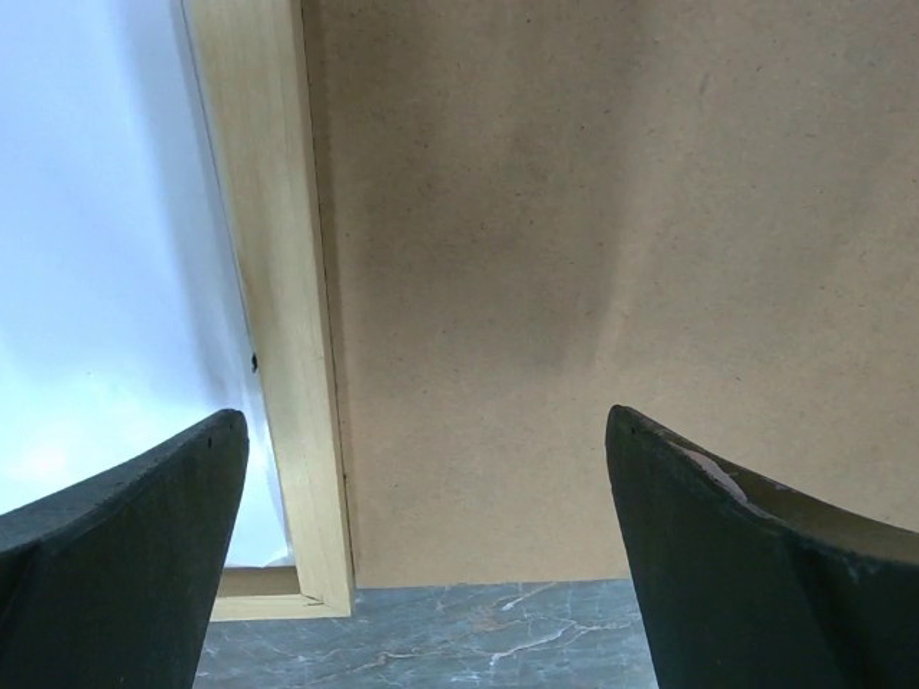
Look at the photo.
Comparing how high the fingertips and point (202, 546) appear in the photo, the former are higher.
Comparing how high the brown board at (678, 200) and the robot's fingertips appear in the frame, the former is higher.
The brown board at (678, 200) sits 3 in from the gripper's fingertips.
